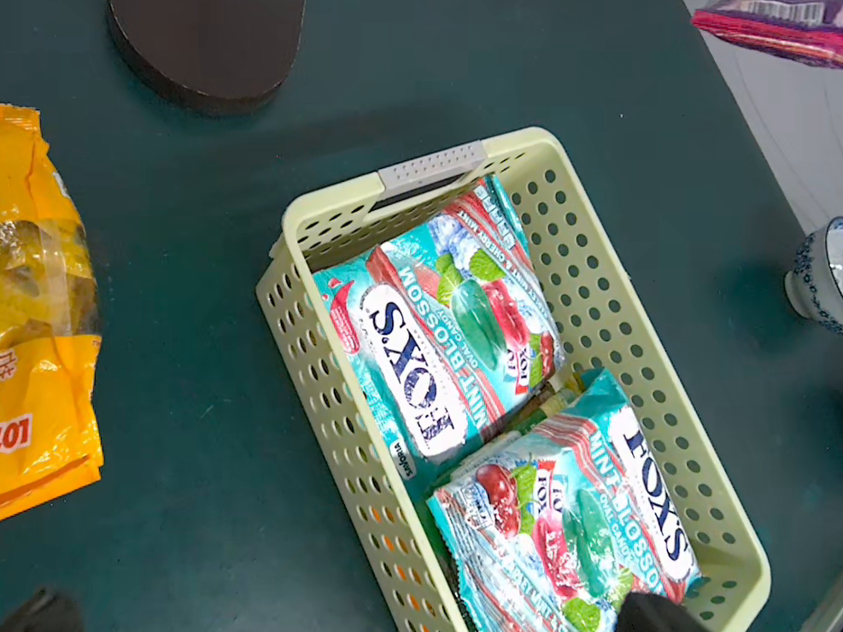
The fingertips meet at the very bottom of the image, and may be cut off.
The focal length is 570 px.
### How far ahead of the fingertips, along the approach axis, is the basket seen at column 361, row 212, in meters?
Still 0.235 m.

